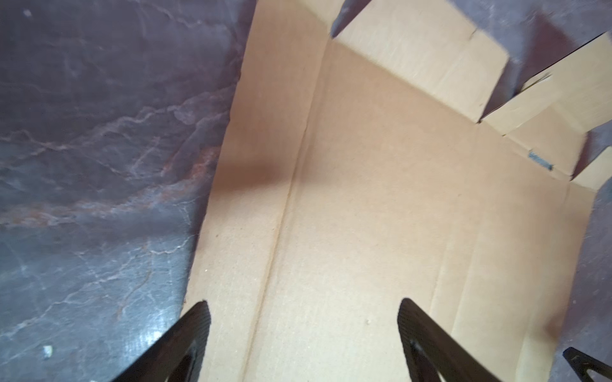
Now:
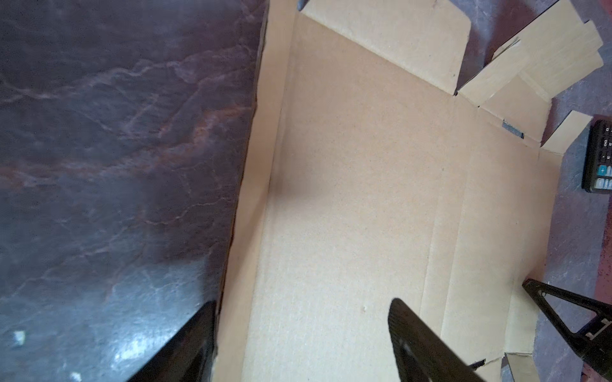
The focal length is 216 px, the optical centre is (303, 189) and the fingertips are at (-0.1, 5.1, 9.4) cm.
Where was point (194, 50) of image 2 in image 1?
[192, 94]
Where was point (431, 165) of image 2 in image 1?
[448, 189]
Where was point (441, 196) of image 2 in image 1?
[455, 221]
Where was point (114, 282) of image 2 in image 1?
[124, 304]
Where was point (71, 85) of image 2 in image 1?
[85, 136]
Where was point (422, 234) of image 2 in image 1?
[432, 257]
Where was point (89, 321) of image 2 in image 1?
[104, 337]
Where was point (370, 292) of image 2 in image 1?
[375, 306]
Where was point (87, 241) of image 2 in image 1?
[101, 269]
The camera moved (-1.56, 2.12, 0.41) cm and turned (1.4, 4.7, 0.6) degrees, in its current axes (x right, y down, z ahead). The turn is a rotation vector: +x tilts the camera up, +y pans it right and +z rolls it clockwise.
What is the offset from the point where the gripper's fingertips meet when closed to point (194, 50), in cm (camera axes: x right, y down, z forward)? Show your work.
Match in image 1: (192, 94)
Lens distortion: small
Corrected for the turn = (192, 94) rotated by (-1.4, -4.7, -0.6) degrees = (169, 97)
Shift in y = 97 - 50 = 47 px
Pixels from centre = 97 - 189 = -92 px
Depth = (focal length × move down - pixels from centre × move ahead) / shift = (216 × 2.12 - (-92) × 0.41) / 47 = (457.92 - (-37.72)) / 47 = 495.64 / 47 = 10.5 cm
Right of the camera ≈ -5.3 cm
Down from the camera ≈ -6.3 cm
Offset = (right, down, depth) - fingertips = (-5.3, -6.3, 10.5) - (-0.1, 5.1, 9.4) = (-5.2, -11.4, 1.1) cm
Would closing now pinch that exact spot? no
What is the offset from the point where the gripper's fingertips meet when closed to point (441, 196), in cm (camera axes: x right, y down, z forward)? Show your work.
Match in image 1: (455, 221)
Lens distortion: small, but non-square pixels can throw off triangulation
Depth by eye ≈ 20.2 cm
Right of the camera = (x - centre x) × depth / focal length = (441 - 303) × 20.2 / 216 = 12.9 cm
Down from the camera = (y - centre y) × depth / focal length = (196 - 189) × 20.2 / 216 = 0.7 cm
Offset = (right, down, depth) - fingertips = (12.9, 0.7, 20.2) - (-0.1, 5.1, 9.4) = (13.0, -4.4, 10.8) cm
Would closing now pinch that exact spot? no
